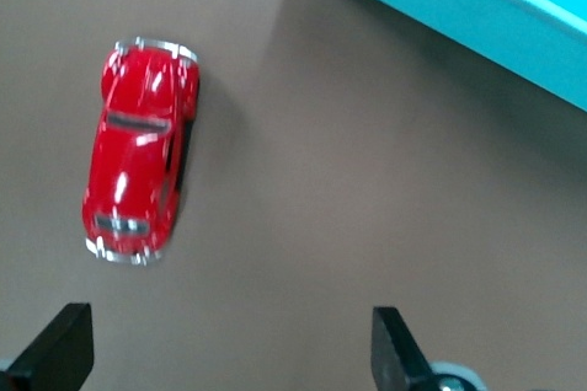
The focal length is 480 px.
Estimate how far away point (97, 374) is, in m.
0.263
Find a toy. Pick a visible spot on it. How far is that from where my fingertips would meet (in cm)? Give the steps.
Where the fingertips would meet: at (236, 317), depth ≈ 16.4 cm
Toy: at (142, 167), depth ≈ 22.5 cm
Ahead = object depth - fingertip depth = 22.5 - 16.4 = 6.1 cm
Right of the fingertips ≈ -4.9 cm
Down from the fingertips ≈ -4.9 cm
Straight-line distance = √(ahead² + right² + down²) = √(6.1² + (-4.9)² + (-4.9)²) = 9.2 cm
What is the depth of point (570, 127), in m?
0.276
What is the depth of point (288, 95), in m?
0.260
